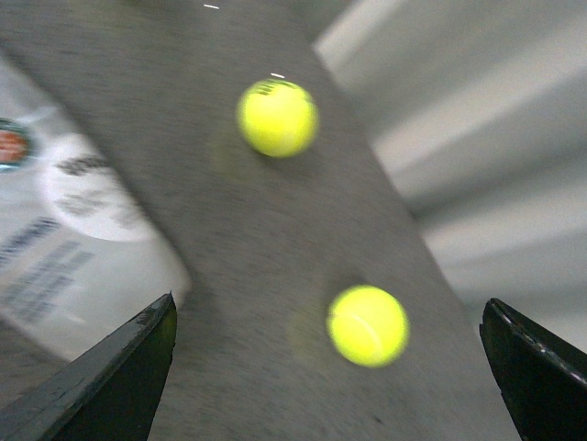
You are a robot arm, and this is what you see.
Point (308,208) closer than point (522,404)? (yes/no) no
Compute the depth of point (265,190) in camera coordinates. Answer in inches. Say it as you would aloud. sixteen inches
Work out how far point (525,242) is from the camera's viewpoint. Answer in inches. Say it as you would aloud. seventeen inches
